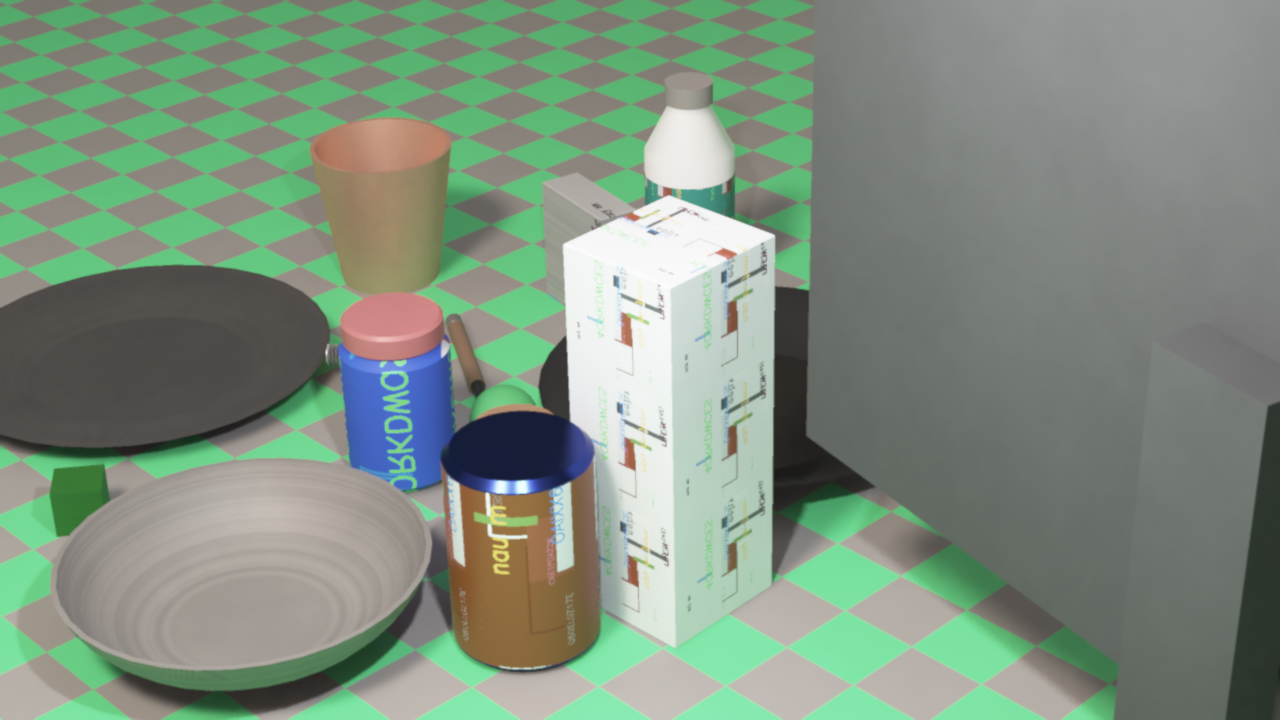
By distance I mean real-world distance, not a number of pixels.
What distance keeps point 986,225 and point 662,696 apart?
12.01 inches

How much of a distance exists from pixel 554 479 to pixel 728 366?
9.9 cm

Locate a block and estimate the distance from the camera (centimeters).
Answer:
(77, 495), 118.6 centimeters

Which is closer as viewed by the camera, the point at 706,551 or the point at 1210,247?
the point at 1210,247

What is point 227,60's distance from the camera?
1.819 meters

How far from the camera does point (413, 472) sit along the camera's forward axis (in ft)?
3.992

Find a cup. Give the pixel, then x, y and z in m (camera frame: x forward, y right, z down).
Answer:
[385,205], at (1.399, -0.161, -0.098)

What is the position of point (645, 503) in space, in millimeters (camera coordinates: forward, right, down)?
(1070, 3, 69)

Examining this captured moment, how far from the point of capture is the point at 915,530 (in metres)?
1.185

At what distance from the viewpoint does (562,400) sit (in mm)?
1277

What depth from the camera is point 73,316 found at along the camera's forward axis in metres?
1.403

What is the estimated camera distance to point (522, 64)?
179.7 cm

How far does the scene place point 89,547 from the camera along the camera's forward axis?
44.30 inches

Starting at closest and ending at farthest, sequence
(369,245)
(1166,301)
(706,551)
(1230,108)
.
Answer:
1. (1230,108)
2. (1166,301)
3. (706,551)
4. (369,245)

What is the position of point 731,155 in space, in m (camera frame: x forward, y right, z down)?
(1.371, 0.057, -0.127)

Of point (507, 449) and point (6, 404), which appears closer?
point (507, 449)

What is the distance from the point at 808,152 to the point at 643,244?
61.3 cm

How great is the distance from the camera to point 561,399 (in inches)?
50.29

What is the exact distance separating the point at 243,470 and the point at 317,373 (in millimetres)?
181
